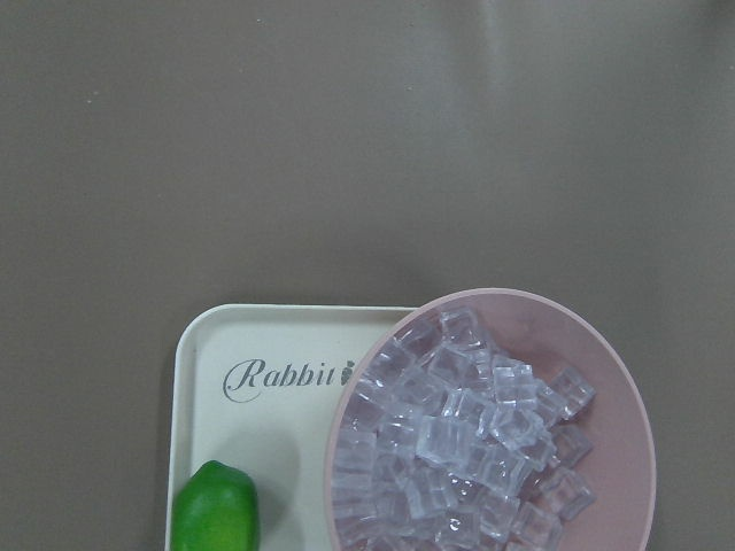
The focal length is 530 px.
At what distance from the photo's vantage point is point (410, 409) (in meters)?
0.30

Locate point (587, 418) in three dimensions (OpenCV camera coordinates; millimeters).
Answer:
(144, 92, 351)

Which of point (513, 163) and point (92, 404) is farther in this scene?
point (513, 163)

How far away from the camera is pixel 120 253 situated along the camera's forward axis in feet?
1.12

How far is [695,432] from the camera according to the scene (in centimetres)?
44.8

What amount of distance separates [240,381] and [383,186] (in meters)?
0.17

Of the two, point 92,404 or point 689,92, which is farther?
point 689,92

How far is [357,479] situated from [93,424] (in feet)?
0.55

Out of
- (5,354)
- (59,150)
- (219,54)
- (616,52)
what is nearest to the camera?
(5,354)

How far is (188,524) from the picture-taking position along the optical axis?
28.8cm

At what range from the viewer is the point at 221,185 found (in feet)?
1.20

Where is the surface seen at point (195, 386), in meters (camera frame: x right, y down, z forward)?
(-0.110, 0.069, 0.340)

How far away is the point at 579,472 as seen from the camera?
0.35 meters

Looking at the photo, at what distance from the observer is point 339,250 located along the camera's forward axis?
1.259 ft

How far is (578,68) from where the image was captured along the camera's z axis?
1.558 feet

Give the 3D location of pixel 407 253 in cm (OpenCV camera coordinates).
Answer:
(2.9, -1.9, 39.9)

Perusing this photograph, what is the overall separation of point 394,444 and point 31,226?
0.842 feet

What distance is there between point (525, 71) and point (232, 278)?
0.995ft

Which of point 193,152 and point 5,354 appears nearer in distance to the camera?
point 5,354

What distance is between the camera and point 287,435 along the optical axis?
1.152ft

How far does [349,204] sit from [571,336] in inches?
6.97

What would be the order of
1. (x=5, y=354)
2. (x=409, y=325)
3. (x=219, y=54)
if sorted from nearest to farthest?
(x=409, y=325) → (x=5, y=354) → (x=219, y=54)

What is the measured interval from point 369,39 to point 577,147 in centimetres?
19.8
